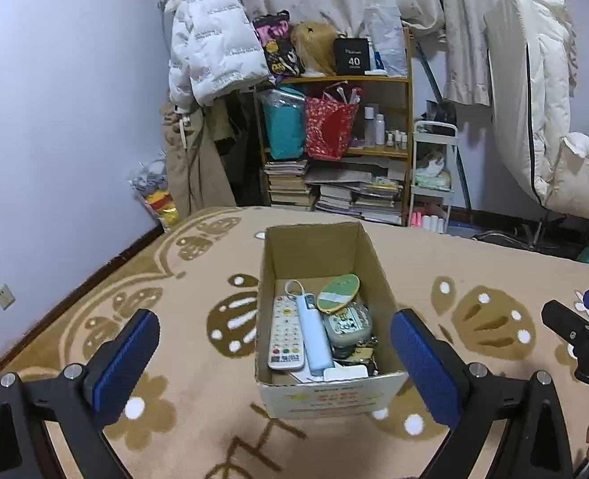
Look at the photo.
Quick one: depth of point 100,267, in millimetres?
about 1100 mm

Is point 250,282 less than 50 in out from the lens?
yep

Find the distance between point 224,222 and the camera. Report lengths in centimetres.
about 67.8 cm

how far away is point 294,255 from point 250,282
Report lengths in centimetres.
about 9.5 cm

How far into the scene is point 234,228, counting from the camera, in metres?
about 0.631 m

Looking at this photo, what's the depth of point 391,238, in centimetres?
about 56.0 cm

